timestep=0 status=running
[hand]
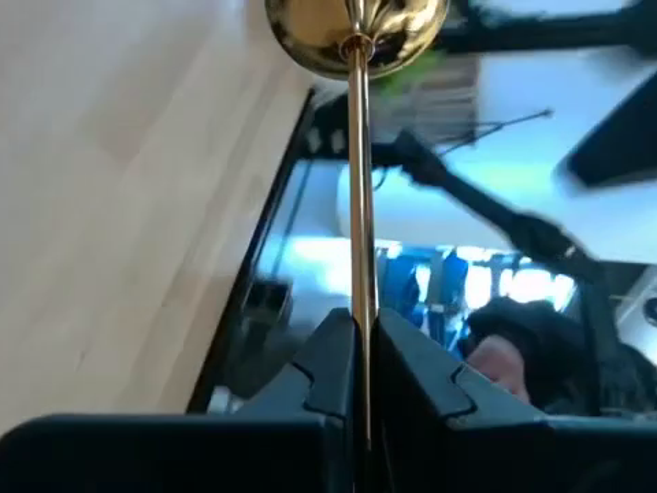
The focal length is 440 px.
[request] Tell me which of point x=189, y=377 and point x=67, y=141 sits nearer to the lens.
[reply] Closer: point x=67, y=141
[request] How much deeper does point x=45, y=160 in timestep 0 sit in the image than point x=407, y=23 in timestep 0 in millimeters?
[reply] Point x=45, y=160 in timestep 0 is farther by 95 millimetres.
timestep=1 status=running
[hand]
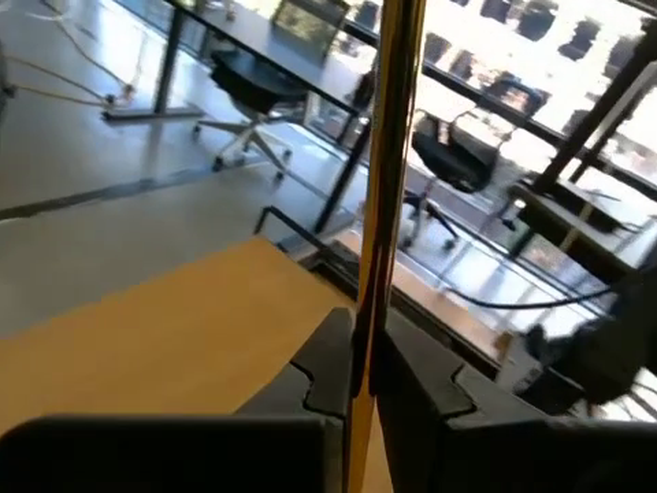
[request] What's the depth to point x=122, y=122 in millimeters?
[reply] 2632 millimetres from the camera.
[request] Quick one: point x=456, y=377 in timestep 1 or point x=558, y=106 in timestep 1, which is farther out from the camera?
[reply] Farther: point x=558, y=106 in timestep 1
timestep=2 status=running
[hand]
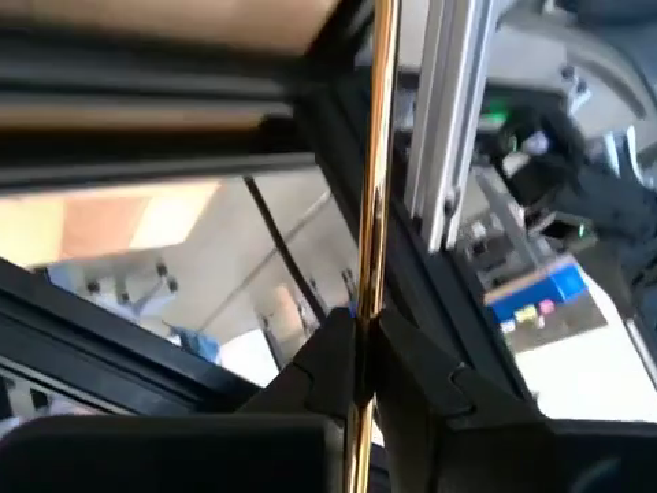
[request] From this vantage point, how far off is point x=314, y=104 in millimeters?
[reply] 213 millimetres from the camera.
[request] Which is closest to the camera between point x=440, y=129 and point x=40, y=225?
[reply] Point x=440, y=129, I think.
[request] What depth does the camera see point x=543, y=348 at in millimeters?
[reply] It's 3037 millimetres away.
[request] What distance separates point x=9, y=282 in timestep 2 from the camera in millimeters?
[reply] Around 106 millimetres.
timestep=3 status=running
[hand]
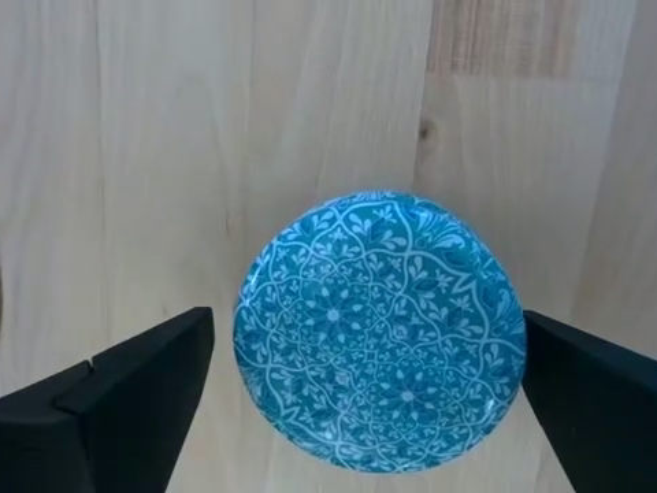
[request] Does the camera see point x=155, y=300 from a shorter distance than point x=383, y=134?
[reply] no
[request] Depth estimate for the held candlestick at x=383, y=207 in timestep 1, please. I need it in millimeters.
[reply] 81 millimetres, roughly.
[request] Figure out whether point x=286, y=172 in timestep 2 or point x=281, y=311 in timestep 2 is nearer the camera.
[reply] Point x=286, y=172 in timestep 2 is the nearer one.
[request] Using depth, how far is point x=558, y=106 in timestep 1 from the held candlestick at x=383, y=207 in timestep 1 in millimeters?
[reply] My estimate is 3340 millimetres.
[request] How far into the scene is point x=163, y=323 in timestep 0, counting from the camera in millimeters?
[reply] It's about 351 millimetres away.
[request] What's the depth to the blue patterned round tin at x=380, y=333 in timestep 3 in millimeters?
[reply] About 95 millimetres from the camera.
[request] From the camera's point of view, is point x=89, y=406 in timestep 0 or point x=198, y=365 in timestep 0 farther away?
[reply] Point x=198, y=365 in timestep 0 is further away.
